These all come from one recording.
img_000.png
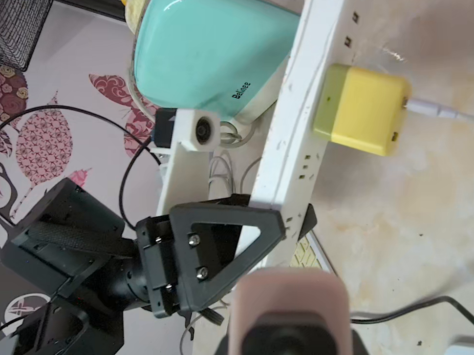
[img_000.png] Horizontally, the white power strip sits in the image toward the right.
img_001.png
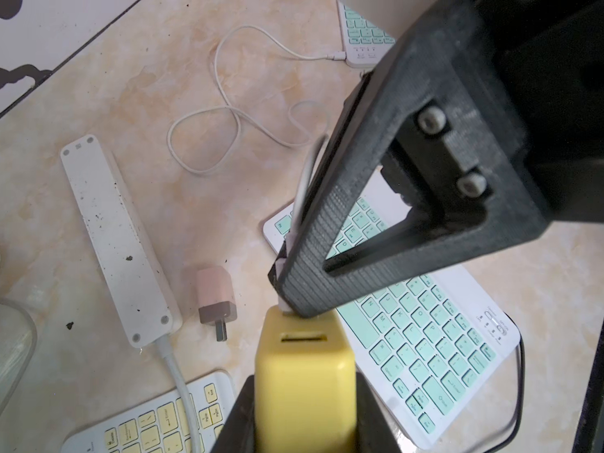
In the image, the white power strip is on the left.
